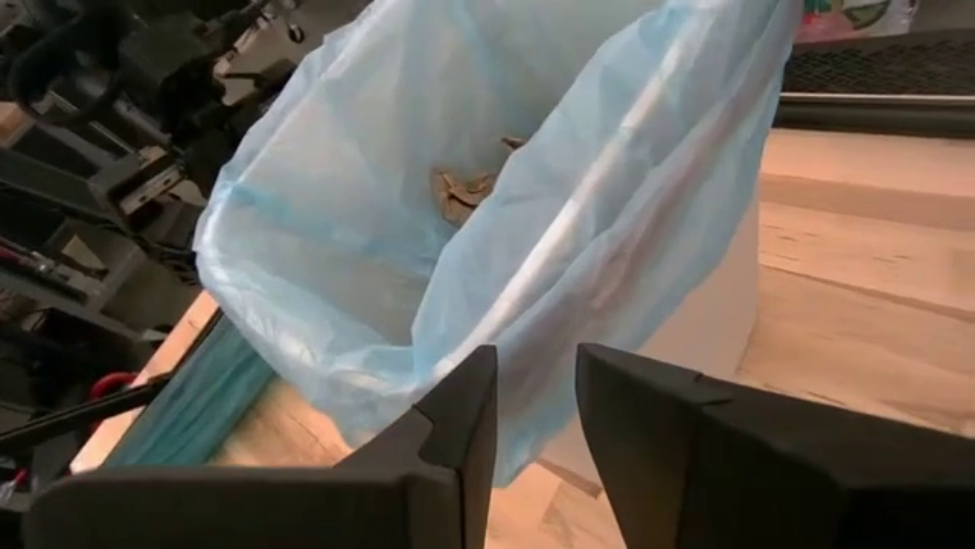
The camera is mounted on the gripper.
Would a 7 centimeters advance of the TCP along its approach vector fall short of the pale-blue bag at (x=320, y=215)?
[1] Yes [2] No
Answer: 1
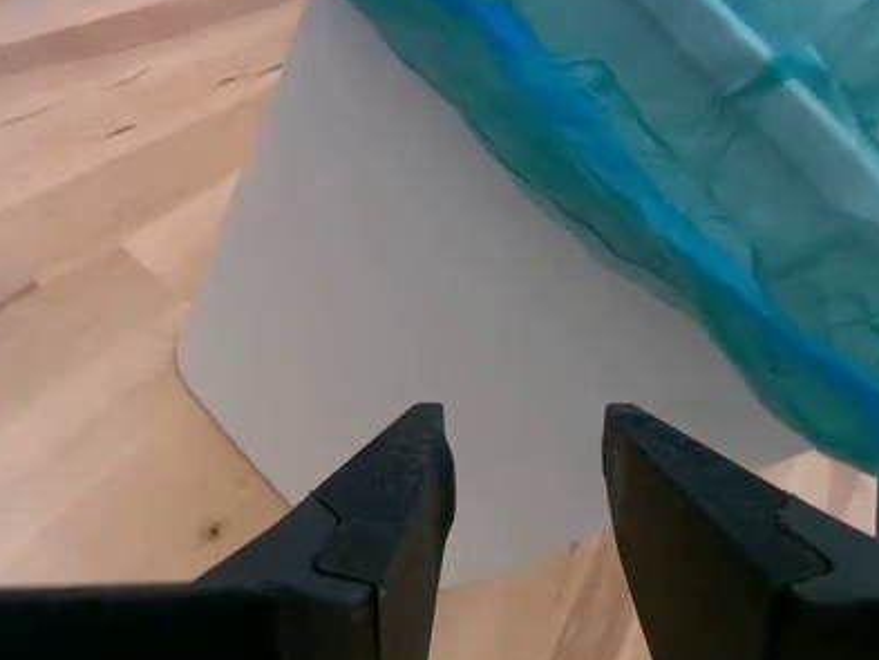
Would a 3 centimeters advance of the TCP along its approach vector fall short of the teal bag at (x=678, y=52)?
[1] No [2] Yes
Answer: 2
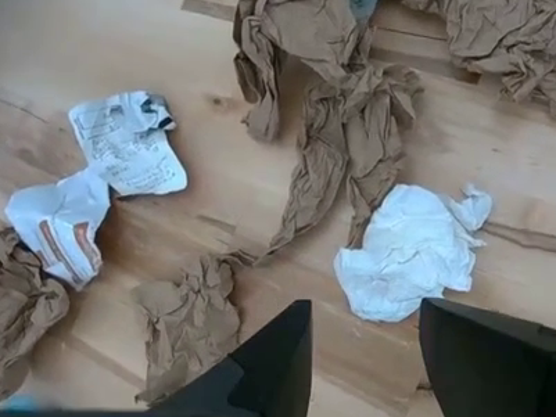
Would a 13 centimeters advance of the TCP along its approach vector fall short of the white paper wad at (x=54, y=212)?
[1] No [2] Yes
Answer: 2
